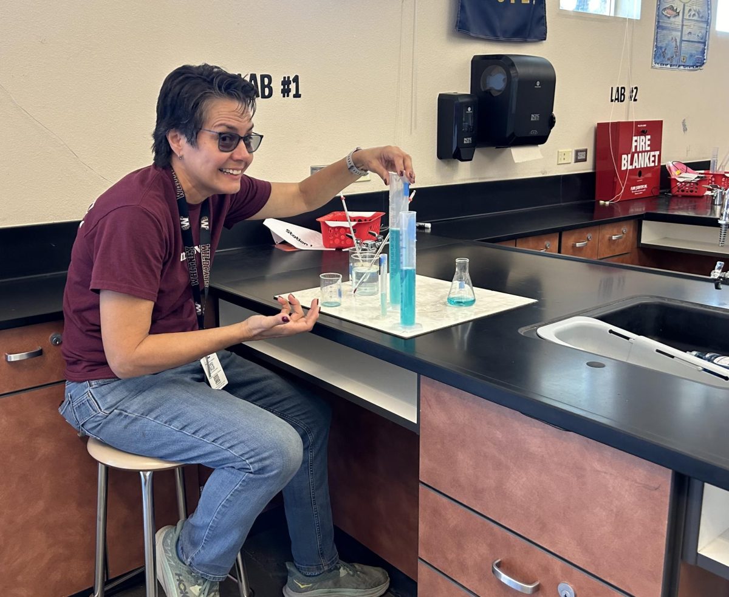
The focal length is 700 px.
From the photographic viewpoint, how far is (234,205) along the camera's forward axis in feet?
6.64

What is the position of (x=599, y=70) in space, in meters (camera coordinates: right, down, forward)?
(1.24, -1.21, 3.73)

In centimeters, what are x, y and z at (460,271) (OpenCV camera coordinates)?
(22, -6, 163)

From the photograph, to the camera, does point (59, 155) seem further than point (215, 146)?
Yes

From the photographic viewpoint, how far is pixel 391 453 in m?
1.99

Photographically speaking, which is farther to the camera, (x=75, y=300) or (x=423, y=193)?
(x=423, y=193)

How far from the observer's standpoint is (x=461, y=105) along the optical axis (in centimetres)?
301

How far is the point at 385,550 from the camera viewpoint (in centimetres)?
210

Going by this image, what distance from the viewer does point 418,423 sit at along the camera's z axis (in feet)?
4.65

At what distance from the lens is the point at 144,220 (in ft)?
4.83

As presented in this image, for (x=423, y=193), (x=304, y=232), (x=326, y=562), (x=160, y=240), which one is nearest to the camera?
(x=160, y=240)

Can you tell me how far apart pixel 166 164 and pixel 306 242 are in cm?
94

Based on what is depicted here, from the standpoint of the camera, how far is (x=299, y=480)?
1885mm

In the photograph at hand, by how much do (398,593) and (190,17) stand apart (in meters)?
1.92

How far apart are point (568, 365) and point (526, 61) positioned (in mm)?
2221

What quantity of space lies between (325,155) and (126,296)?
1.50 m

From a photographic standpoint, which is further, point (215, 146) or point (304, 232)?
point (304, 232)

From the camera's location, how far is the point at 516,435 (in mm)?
1205

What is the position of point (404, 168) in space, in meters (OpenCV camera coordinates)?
(0.11, -0.35, 1.88)

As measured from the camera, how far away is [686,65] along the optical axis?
4254 mm

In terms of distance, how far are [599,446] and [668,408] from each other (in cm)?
12

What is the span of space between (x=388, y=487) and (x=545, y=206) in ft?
6.91

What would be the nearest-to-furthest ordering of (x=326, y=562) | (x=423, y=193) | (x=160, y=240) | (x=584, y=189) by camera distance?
(x=160, y=240) → (x=326, y=562) → (x=423, y=193) → (x=584, y=189)
